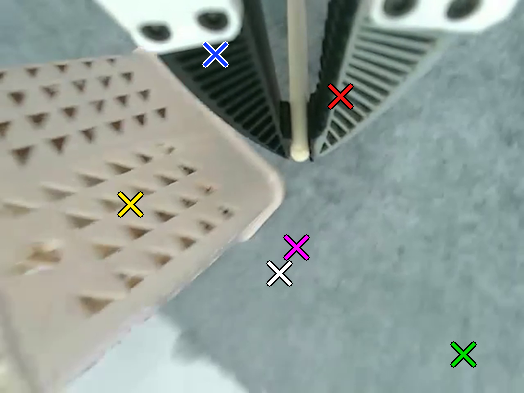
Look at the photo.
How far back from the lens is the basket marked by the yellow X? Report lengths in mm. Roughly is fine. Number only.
167
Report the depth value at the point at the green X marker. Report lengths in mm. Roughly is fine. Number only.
212
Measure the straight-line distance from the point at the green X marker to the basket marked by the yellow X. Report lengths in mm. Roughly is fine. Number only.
200
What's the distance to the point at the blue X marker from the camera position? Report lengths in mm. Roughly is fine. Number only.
83
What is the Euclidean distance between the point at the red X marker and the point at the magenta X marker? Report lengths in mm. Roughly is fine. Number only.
163
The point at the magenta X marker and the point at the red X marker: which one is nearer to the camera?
point at the red X marker
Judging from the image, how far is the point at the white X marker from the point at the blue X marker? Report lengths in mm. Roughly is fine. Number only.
206
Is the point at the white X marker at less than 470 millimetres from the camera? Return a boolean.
True
